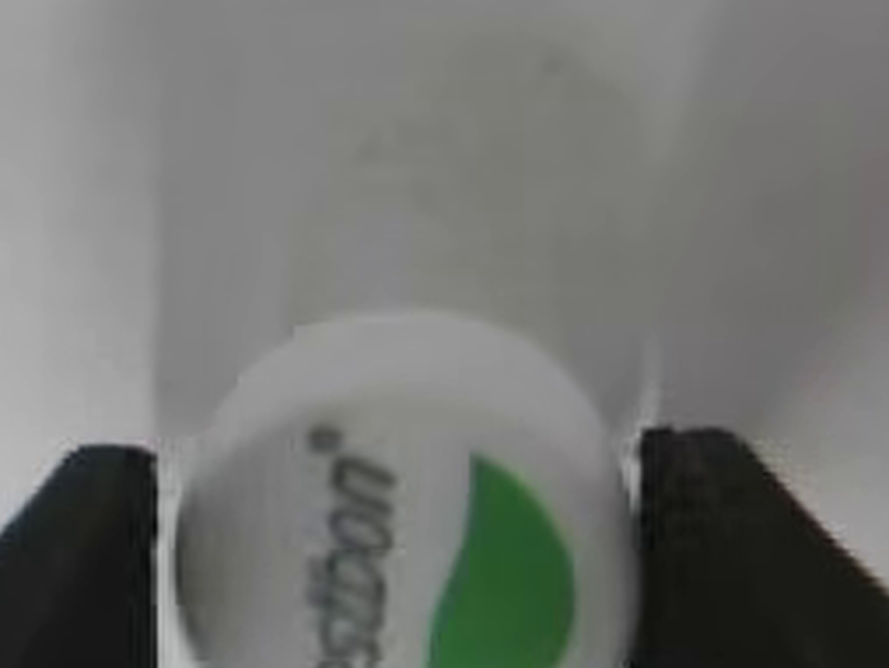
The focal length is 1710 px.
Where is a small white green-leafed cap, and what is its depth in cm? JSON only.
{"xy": [400, 596], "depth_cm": 10.9}
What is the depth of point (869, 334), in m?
0.119
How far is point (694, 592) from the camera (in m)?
0.101
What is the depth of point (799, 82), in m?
0.114
